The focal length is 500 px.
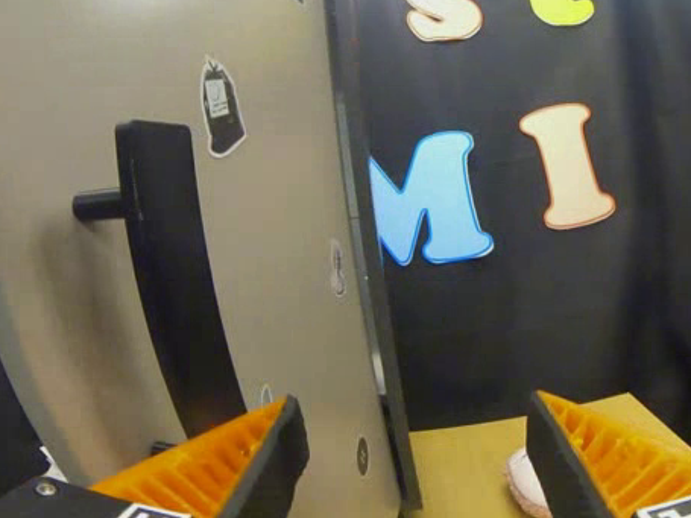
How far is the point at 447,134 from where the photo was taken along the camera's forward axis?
0.930m

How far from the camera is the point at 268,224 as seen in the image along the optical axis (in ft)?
0.899

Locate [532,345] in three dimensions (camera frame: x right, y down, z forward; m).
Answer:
(0.376, 0.214, 0.939)

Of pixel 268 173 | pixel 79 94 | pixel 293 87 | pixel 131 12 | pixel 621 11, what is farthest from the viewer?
pixel 621 11

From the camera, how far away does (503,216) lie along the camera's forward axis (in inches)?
36.68

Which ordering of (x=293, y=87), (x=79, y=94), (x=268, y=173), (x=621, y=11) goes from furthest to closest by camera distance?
(x=621, y=11) > (x=293, y=87) > (x=268, y=173) > (x=79, y=94)

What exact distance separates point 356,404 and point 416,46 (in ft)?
2.822

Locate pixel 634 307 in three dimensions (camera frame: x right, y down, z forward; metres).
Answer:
(0.610, 0.142, 0.912)

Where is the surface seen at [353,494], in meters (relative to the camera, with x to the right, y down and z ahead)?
(-0.001, 0.224, 0.362)

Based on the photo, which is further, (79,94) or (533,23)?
(533,23)

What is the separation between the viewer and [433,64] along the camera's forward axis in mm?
937

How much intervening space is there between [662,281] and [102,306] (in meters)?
1.072

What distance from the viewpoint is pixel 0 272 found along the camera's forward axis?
101mm

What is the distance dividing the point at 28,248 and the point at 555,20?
114.9cm

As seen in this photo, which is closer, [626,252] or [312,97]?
[312,97]

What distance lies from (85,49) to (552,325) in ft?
3.223

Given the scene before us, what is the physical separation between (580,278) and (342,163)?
28.16 inches

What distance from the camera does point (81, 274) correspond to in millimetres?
132

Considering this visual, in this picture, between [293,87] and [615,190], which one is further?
[615,190]

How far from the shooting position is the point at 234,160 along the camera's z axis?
239mm

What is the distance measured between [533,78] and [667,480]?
1.027m

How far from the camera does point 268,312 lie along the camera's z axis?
0.269 m

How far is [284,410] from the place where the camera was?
15.1cm
